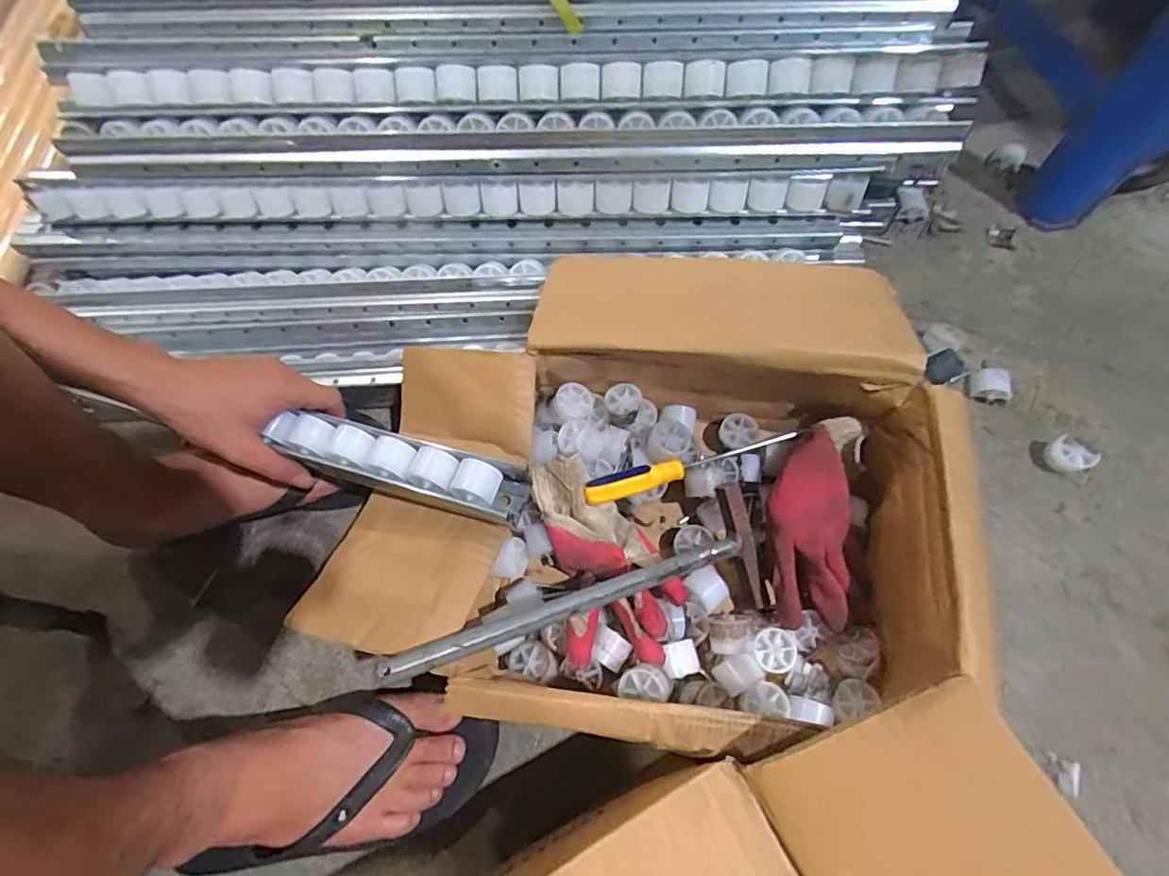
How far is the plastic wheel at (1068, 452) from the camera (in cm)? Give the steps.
Edges: (1042, 455), (1101, 456)
Real span parallel to the image plane ≈ 5.7 cm
Apparent span = √((1101 - 1042)² + (456 - 455)²) = 59 px
Focal length ≈ 570 px
Depth = focal length × real span / apparent span = 570 × 5.7 / 59 = 55.1 cm
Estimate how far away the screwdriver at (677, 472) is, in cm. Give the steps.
Edges: (584, 496), (801, 432)
Real span parallel to the image plane ≈ 19.5 cm
Apparent span = √((801 - 584)² + (496 - 432)²) = 226 px
Depth = focal length × real span / apparent span = 570 × 19.5 / 226 = 49.2 cm
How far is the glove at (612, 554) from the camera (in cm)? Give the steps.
Edges: (538, 463), (581, 669)
Real span parallel to the image plane ≈ 17.3 cm
Apparent span = √((581 - 538)² + (669 - 463)²) = 210 px
Depth = focal length × real span / apparent span = 570 × 17.3 / 210 = 47.0 cm
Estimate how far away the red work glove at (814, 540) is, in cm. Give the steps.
Edges: (821, 423), (821, 620)
Real span parallel to the image plane ≈ 16.3 cm
Apparent span = 620 - 423 = 197 px
Depth = focal length × real span / apparent span = 570 × 16.3 / 197 = 47.2 cm
